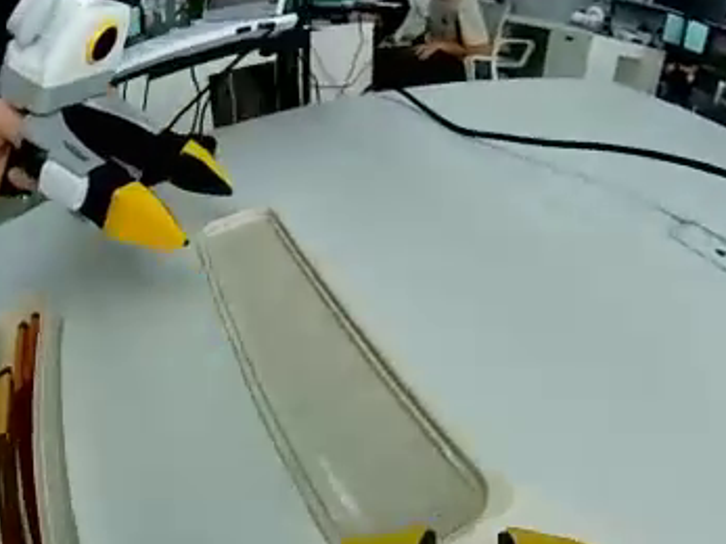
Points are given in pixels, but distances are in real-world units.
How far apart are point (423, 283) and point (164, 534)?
170 mm

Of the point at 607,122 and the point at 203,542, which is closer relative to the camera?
the point at 203,542

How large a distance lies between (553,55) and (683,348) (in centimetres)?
323.4

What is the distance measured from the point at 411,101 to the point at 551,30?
2.960 meters

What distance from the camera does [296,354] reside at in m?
0.194

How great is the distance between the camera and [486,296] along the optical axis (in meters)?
0.218

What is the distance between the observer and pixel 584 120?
504 mm

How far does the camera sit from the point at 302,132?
453mm

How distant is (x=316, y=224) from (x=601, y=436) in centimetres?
21.0

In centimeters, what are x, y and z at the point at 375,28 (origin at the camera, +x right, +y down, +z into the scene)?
(-0.5, -120.6, 196.0)

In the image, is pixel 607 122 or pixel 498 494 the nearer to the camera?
pixel 498 494

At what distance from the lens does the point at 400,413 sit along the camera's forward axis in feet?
0.537

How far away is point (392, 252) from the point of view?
0.836 feet

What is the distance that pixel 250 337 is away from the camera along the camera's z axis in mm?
206

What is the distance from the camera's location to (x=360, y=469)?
0.476 feet

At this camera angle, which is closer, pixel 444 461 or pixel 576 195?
pixel 444 461

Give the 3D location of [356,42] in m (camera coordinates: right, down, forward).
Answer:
(-0.082, -1.047, 1.842)
